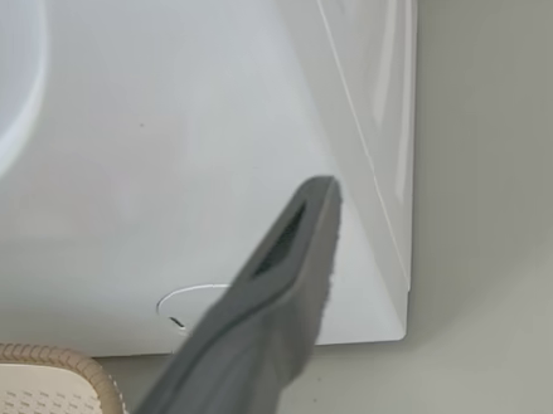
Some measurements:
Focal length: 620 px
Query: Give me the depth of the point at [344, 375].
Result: 528mm
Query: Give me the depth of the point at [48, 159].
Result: 351mm
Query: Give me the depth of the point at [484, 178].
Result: 599mm
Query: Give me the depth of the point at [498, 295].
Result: 520mm
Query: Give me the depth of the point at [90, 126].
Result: 324mm
